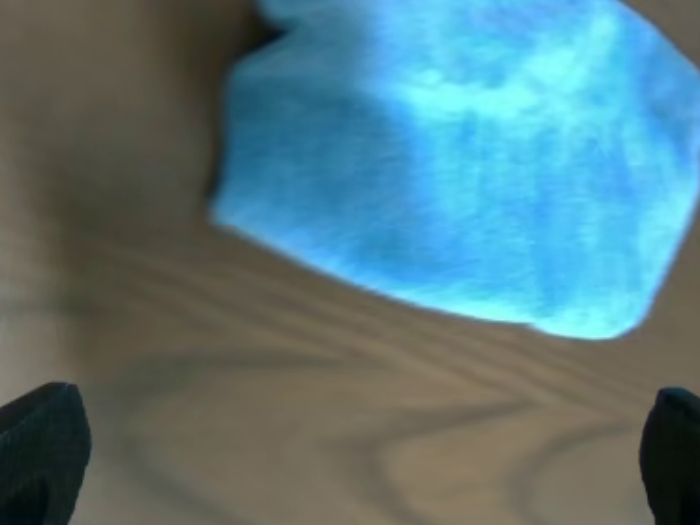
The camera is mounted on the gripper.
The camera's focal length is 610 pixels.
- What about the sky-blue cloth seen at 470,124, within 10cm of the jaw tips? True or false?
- false
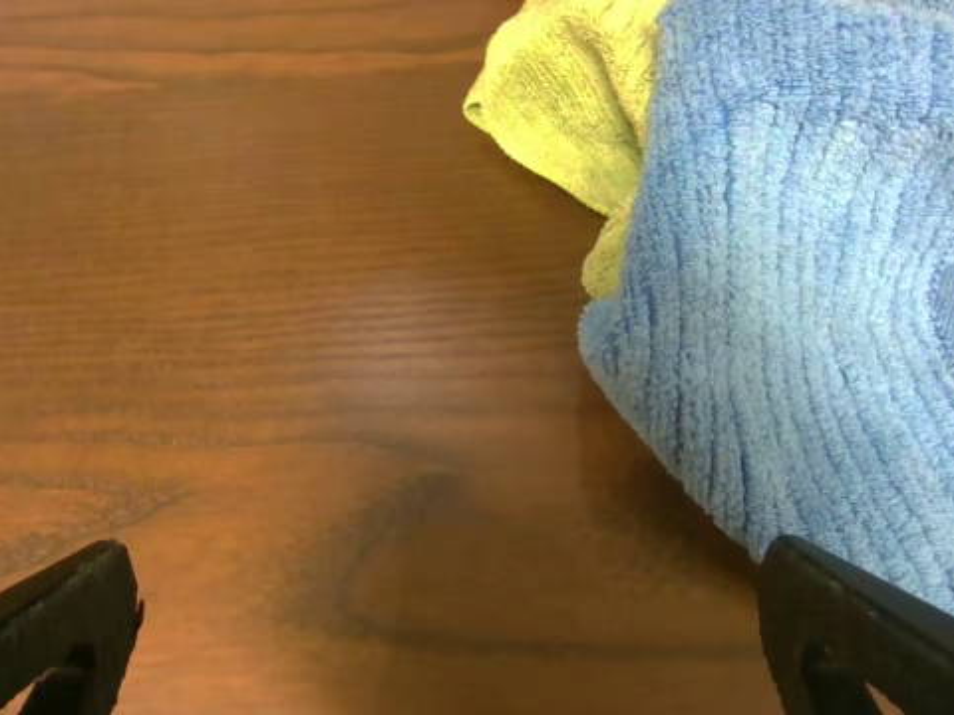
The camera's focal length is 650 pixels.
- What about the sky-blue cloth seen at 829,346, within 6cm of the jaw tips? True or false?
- false
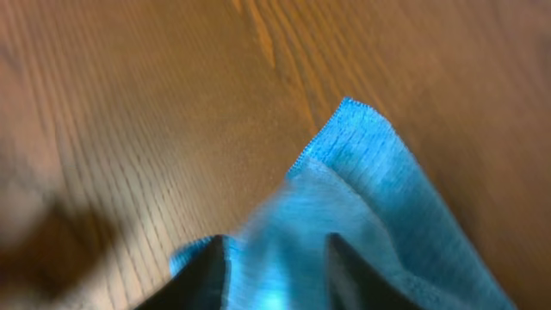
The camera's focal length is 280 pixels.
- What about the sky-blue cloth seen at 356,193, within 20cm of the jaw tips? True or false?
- true
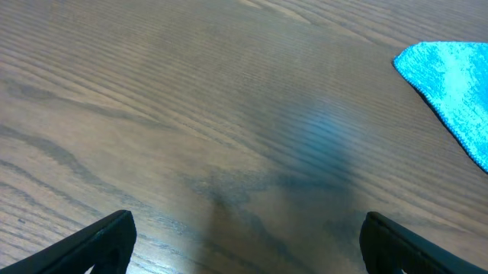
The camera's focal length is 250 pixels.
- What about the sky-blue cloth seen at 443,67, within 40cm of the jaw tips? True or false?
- true
